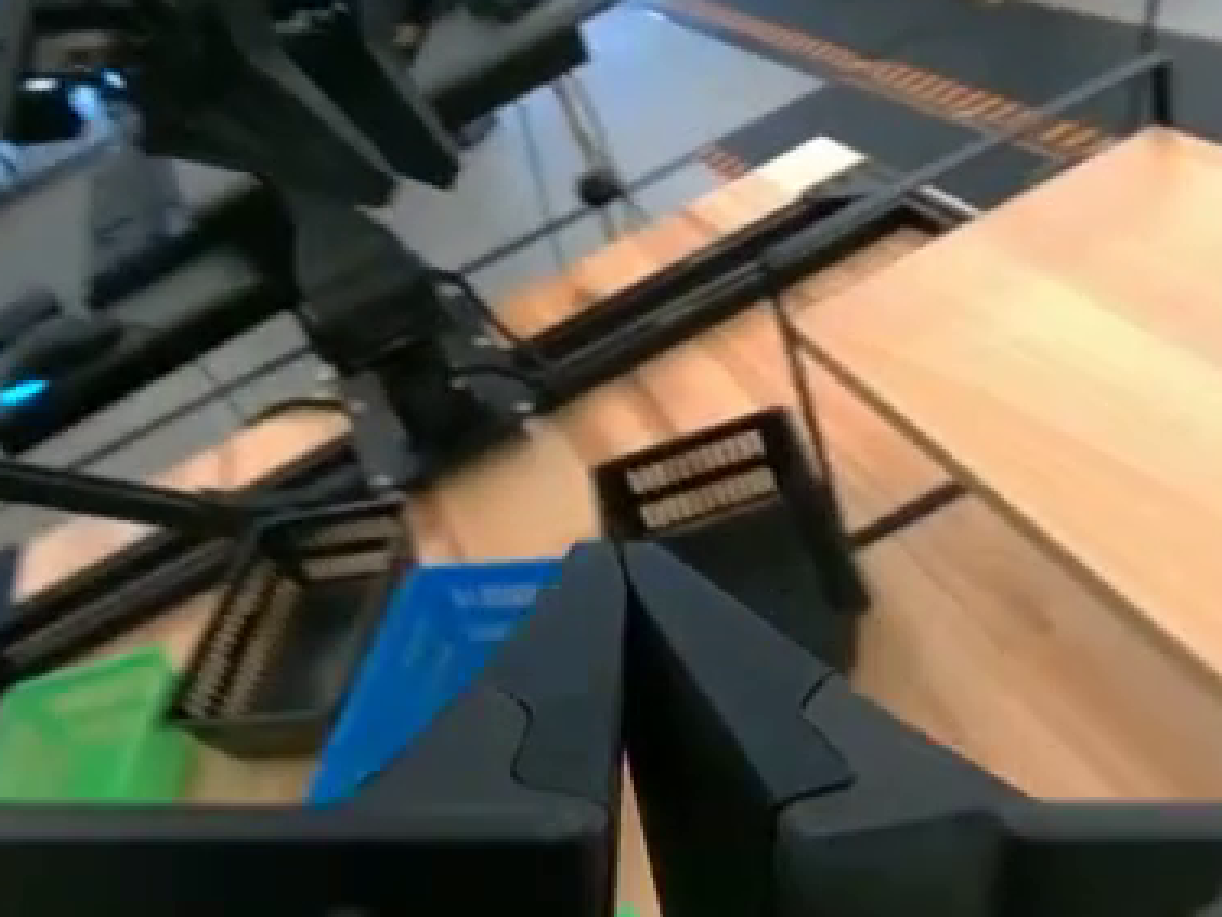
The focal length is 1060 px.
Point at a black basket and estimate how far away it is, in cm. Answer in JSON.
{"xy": [323, 560], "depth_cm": 69.3}
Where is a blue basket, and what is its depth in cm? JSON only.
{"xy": [459, 603], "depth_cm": 57.2}
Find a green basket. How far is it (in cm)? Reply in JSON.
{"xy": [76, 746], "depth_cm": 63.1}
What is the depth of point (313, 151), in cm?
32.3
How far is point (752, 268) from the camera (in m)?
0.783
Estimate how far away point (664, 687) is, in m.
0.083
